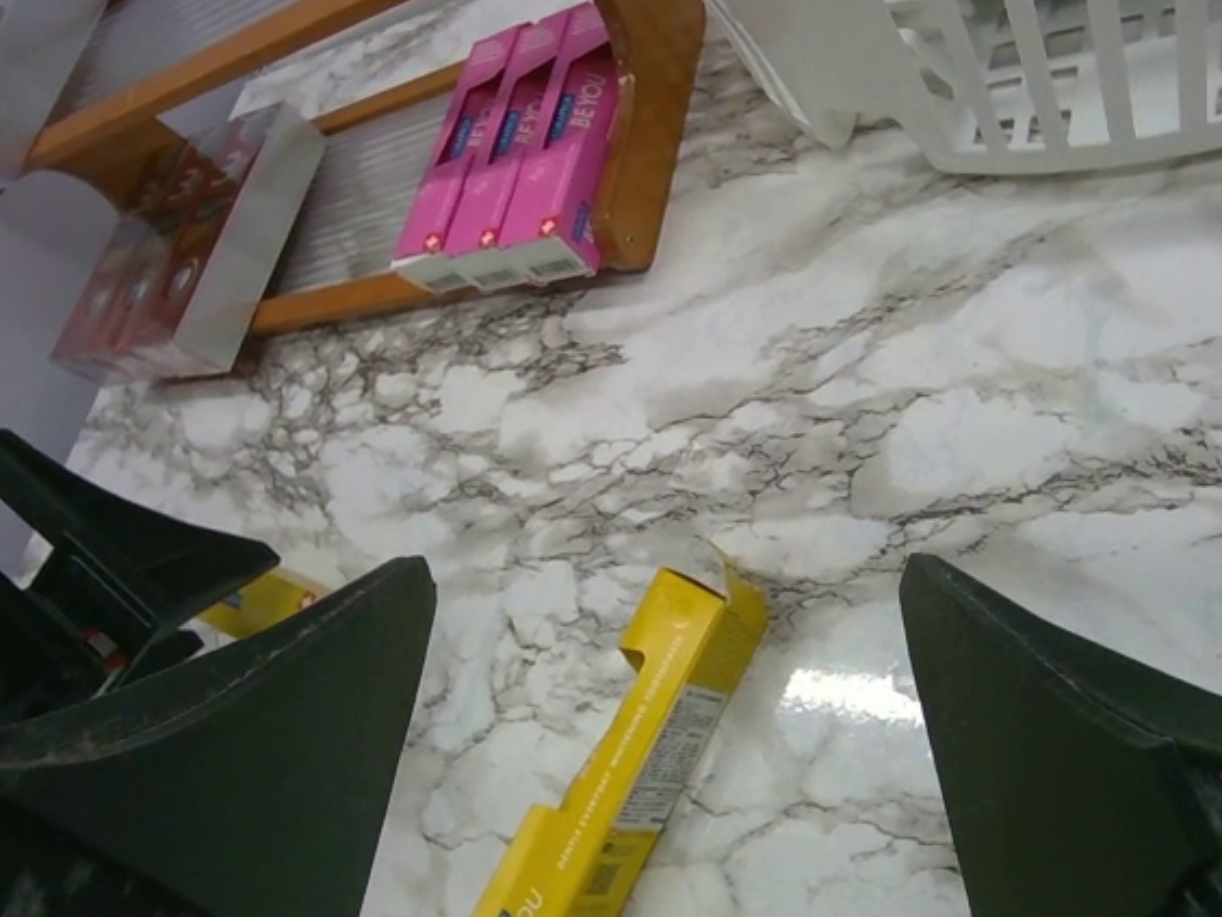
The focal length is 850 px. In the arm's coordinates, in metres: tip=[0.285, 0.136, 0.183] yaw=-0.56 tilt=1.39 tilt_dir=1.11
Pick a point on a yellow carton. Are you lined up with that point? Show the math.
Yellow carton: pixel (557, 892)
Spot straight below the gripper: (929, 735)
Error right in the picture: about -0.122 m
Error up in the picture: about -0.044 m
Picture right, in the arm's axes = (cos(yaw), sin(yaw)) = (cos(-0.56), sin(-0.56)) = (0.847, -0.531)
Picture up, in the arm's axes = (-sin(yaw), cos(yaw)) = (0.531, 0.847)
Move = error right * picture right + error up * picture up = -0.122 * (0.847, -0.531) + (-0.044) * (0.531, 0.847) = (-0.127, 0.028) m
Goal = tip + move = (0.285, 0.136) + (-0.127, 0.028) = (0.158, 0.164) m
Distance to move = sqrt((-0.127)^2 + 0.028^2) = 0.130 m
Lined up (within 0.02 m)? 0.130 >= 0.02, so no
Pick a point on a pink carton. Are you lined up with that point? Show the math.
Pink carton: pixel (549, 241)
Spot straight below the gripper: (929, 735)
Error right in the picture: about -0.125 m
Error up in the picture: about 0.220 m
Picture right, in the arm's axes = (cos(yaw), sin(yaw)) = (cos(-0.56), sin(-0.56)) = (0.847, -0.531)
Picture up, in the arm's axes = (-sin(yaw), cos(yaw)) = (0.531, 0.847)
Move = error right * picture right + error up * picture up = -0.125 * (0.847, -0.531) + 0.220 * (0.531, 0.847) = (0.011, 0.253) m
Goal = tip + move = (0.285, 0.136) + (0.011, 0.253) = (0.296, 0.389) m
Distance to move = sqrt(0.011^2 + 0.253^2) = 0.253 m
Lined up (within 0.02 m)? 0.253 >= 0.02, so no
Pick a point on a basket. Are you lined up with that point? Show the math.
Basket: pixel (1112, 57)
Spot straight below the gripper: (929, 735)
Error right in the picture: about 0.104 m
Error up in the picture: about 0.176 m
Picture right, in the arm's axes = (cos(yaw), sin(yaw)) = (cos(-0.56), sin(-0.56)) = (0.847, -0.531)
Picture up, in the arm's axes = (-sin(yaw), cos(yaw)) = (0.531, 0.847)
Move = error right * picture right + error up * picture up = 0.104 * (0.847, -0.531) + 0.176 * (0.531, 0.847) = (0.182, 0.094) m
Goal = tip + move = (0.285, 0.136) + (0.182, 0.094) = (0.467, 0.230) m
Distance to move = sqrt(0.182^2 + 0.094^2) = 0.205 m
Lined up (within 0.02 m)? 0.205 >= 0.02, so no
